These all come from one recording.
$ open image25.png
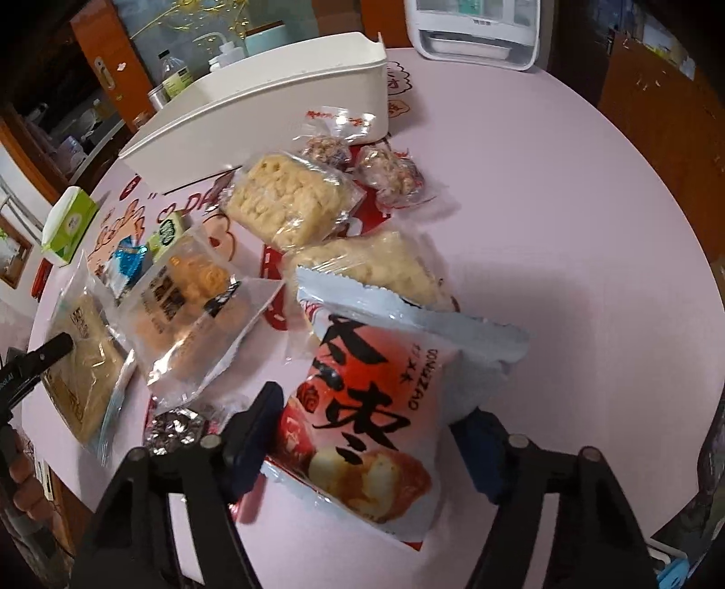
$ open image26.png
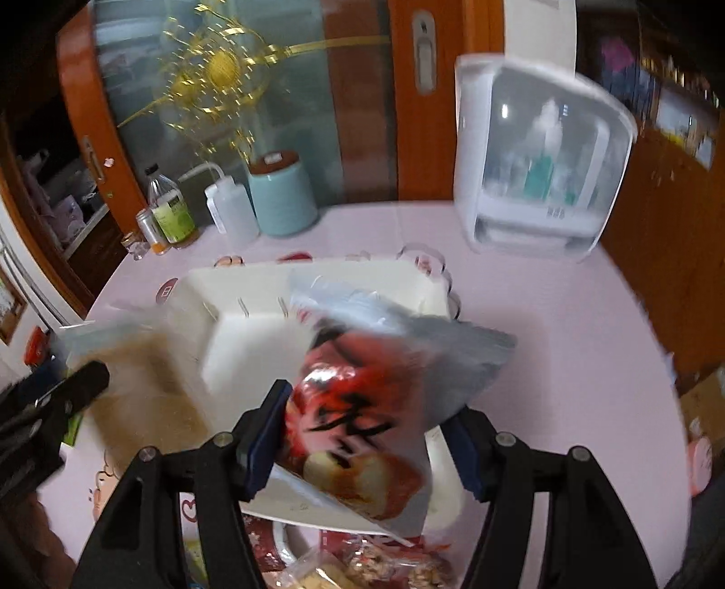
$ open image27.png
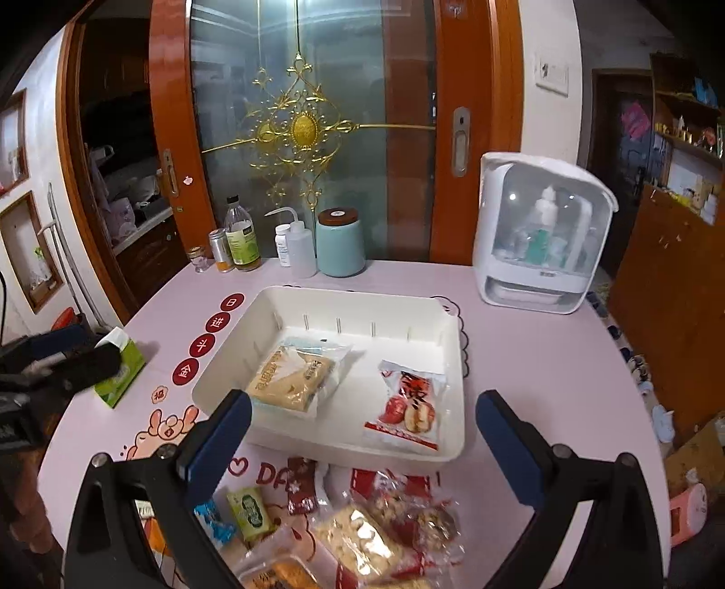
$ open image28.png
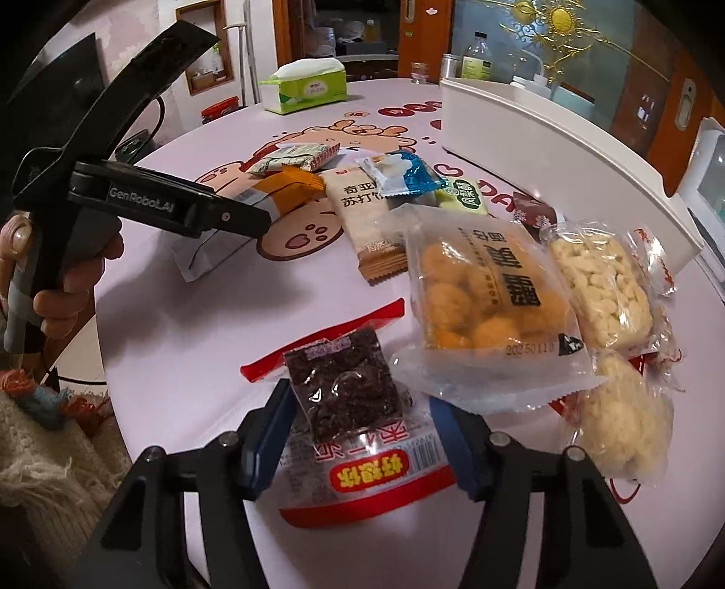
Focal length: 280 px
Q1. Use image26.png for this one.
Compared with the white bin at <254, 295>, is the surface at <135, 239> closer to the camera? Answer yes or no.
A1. No

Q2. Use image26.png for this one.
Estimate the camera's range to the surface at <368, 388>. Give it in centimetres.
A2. 8.7

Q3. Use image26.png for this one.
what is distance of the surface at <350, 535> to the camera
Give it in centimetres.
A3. 19.1

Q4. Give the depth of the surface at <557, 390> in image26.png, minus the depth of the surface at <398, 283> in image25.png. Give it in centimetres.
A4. 12.4

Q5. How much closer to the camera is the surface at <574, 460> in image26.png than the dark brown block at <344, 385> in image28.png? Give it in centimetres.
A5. 4.5

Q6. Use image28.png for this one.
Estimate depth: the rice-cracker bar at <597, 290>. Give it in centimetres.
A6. 12.4

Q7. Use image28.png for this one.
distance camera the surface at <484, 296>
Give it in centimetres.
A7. 10.3

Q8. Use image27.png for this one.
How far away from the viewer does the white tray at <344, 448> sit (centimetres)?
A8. 23.8

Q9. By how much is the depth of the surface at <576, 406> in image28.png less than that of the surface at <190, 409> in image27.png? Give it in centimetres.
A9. 24.7

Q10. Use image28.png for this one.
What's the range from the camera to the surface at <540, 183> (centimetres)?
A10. 20.3

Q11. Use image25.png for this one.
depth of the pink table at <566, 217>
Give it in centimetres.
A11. 17.1

